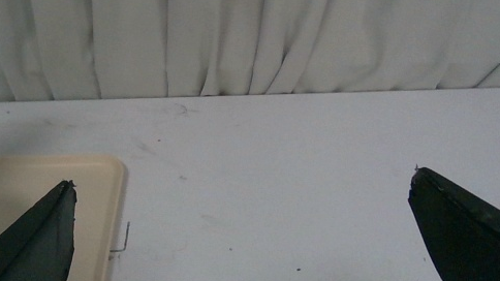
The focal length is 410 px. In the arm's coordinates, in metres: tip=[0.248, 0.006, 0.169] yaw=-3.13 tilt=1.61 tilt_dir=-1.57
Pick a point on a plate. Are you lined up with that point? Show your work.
Plate: pixel (98, 184)
Going straight down, the gripper lands: below the image
Offset right in the image ≈ -0.118 m
Offset up in the image ≈ 0.282 m
Image right, in the arm's axes = (cos(yaw), sin(yaw)) = (cos(-3.13), sin(-3.13)) = (-1.000, -0.012)
Image up, in the arm's axes = (-sin(yaw), cos(yaw)) = (0.012, -1.000)
Move = offset right * image right + offset up * image up = -0.118 * (-1.000, -0.012) + 0.282 * (0.012, -1.000) = (0.121, -0.281) m
Goal = tip + move = (0.248, 0.006) + (0.121, -0.281) = (0.369, -0.275) m
Length of the move = sqrt(0.121^2 + (-0.281)^2) = 0.306 m
Lined up (within 0.02 m)? 0.306 >= 0.02, so no
